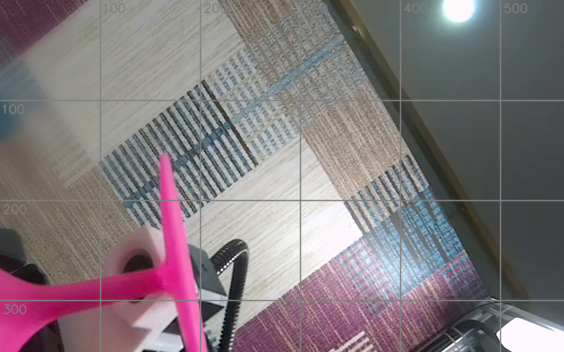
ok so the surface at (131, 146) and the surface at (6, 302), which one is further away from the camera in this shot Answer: surface at (131, 146)
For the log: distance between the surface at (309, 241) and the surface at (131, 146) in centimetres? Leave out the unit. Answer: 34.0
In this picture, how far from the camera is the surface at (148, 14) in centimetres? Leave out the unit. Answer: 69.2
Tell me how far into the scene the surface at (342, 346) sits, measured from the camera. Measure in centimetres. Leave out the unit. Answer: 86.5
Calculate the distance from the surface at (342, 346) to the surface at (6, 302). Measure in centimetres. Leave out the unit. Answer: 80.5
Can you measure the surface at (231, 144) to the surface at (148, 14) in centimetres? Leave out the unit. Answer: 23.7
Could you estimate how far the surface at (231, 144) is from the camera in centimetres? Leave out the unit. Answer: 75.4
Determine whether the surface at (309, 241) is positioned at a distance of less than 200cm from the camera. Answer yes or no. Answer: Yes
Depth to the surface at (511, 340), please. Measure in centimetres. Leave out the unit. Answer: 85.6
